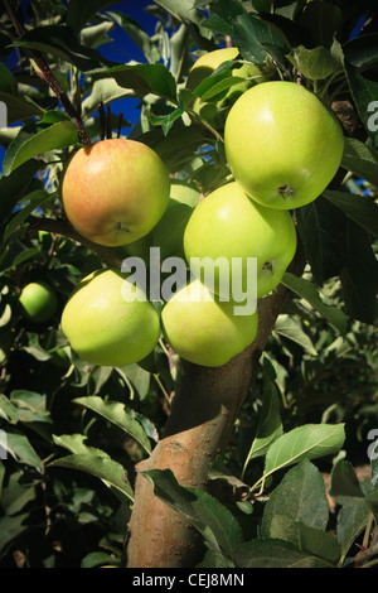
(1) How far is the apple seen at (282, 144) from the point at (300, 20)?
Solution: 94mm
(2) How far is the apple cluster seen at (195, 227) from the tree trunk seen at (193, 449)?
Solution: 149mm
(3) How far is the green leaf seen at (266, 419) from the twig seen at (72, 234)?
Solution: 202mm
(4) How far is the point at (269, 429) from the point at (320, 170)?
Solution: 223mm
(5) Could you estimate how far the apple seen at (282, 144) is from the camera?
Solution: 448mm
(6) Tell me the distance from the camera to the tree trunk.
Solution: 521mm
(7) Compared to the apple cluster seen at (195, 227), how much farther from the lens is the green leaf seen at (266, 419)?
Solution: 114mm
